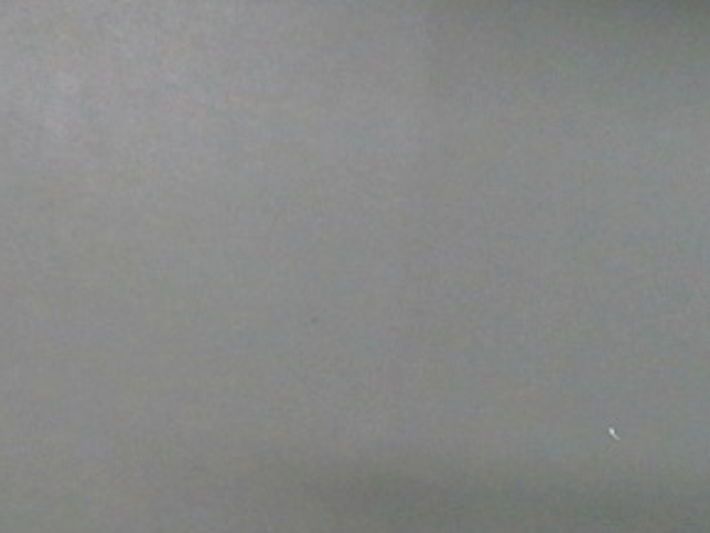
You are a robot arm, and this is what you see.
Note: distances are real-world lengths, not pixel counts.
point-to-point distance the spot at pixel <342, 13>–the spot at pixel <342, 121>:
63 millimeters
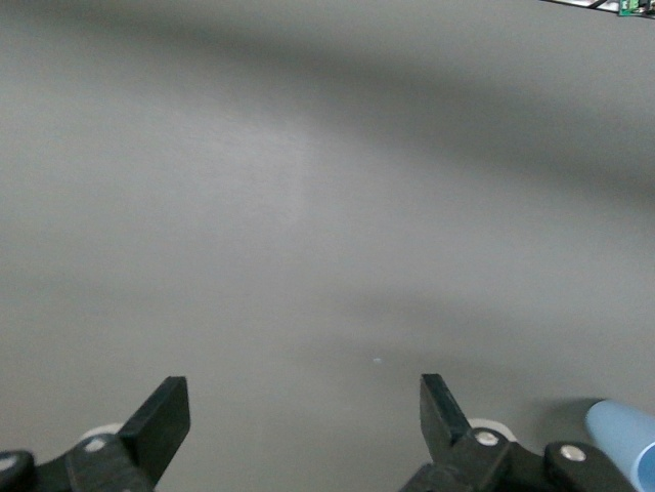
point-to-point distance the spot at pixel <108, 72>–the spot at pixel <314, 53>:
261 millimeters
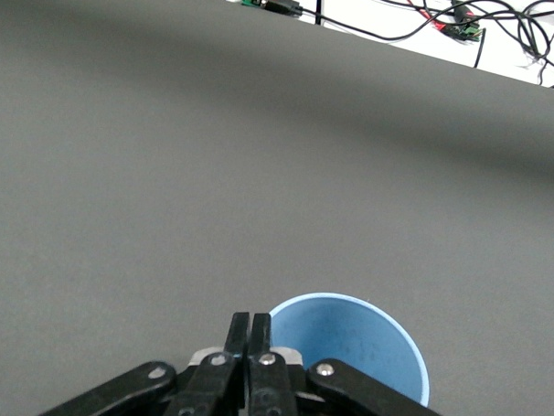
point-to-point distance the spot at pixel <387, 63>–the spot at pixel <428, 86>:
64 millimeters
